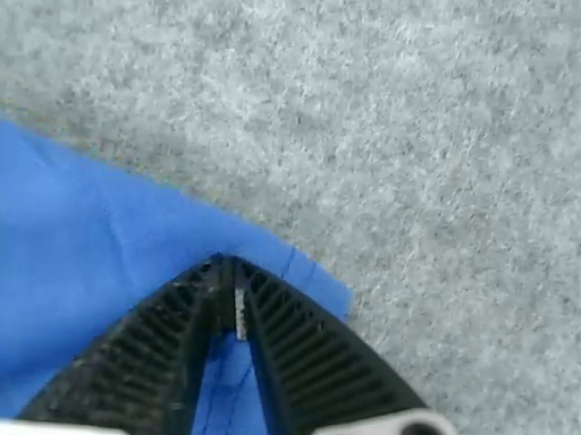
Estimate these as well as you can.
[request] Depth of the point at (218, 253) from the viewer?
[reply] 131 mm
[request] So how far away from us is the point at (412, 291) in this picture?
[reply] 152 mm
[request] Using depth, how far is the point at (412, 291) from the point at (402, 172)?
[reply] 35 mm
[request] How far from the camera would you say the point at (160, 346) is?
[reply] 99 mm
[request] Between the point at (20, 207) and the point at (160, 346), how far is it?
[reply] 51 mm
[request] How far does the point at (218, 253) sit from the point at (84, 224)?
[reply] 33 mm
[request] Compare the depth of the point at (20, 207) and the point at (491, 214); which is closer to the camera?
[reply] the point at (20, 207)
